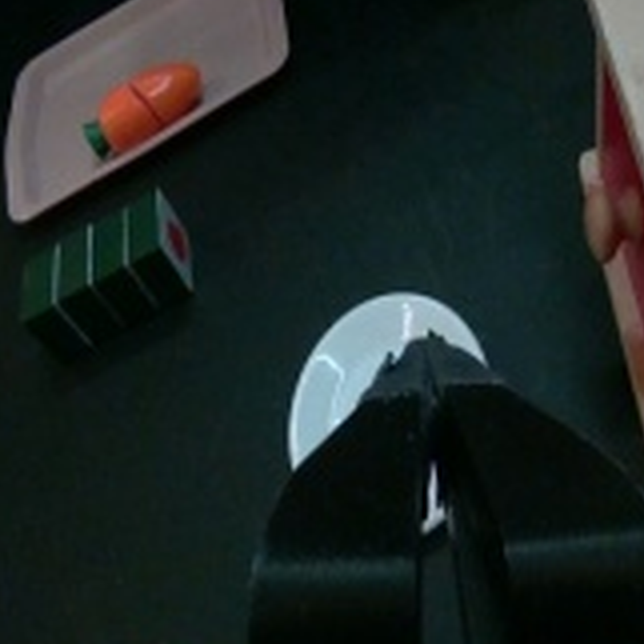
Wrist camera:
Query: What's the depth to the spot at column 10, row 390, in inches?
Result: 16.2 in
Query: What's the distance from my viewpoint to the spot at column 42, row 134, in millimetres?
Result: 523 mm
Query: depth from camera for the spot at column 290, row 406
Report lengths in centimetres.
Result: 32.9 cm
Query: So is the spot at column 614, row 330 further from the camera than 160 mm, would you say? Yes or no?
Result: Yes
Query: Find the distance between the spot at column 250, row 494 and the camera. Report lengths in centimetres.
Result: 31.6 cm
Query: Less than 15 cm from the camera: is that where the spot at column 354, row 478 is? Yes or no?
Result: Yes
